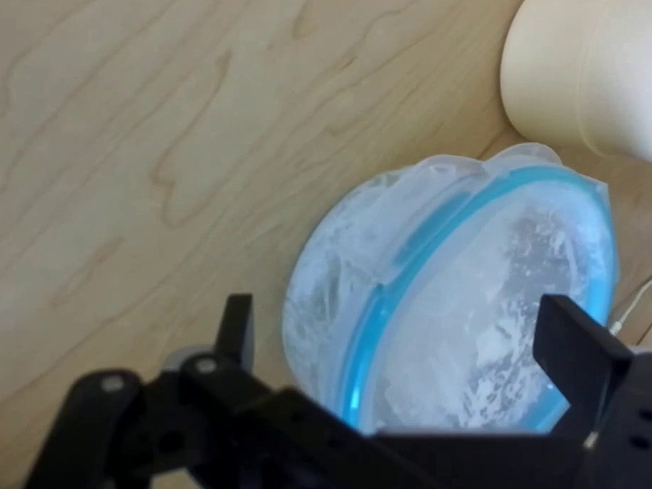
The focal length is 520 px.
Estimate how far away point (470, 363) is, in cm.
23.1
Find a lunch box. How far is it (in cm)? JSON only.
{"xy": [462, 280], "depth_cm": 21.0}
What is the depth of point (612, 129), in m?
0.250
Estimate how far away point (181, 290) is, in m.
0.228
